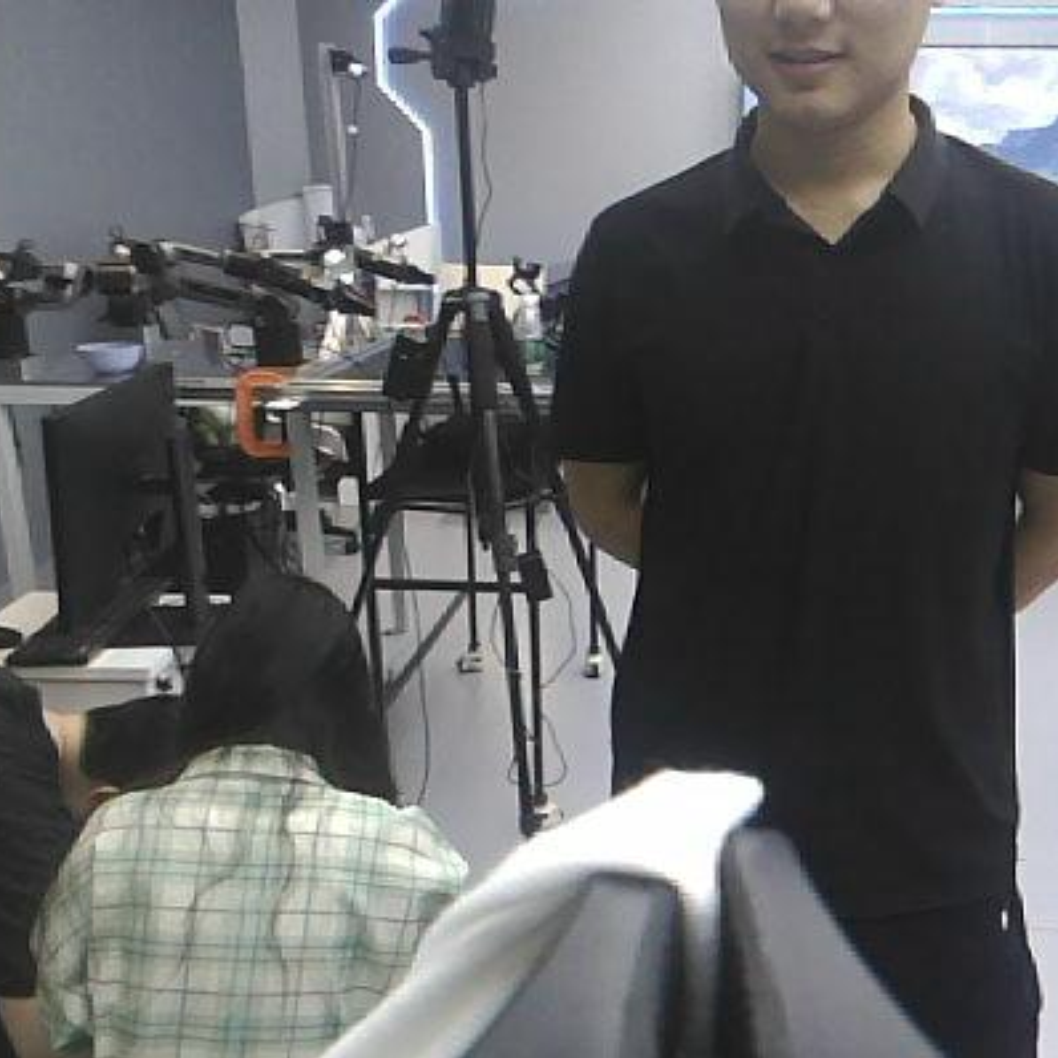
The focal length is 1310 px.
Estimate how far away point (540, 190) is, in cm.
535.7
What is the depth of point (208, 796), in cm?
113.2
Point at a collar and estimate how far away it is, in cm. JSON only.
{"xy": [748, 198], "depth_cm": 99.5}
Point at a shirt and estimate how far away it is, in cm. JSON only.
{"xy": [830, 410], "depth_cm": 101.0}
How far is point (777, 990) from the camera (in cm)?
8.9
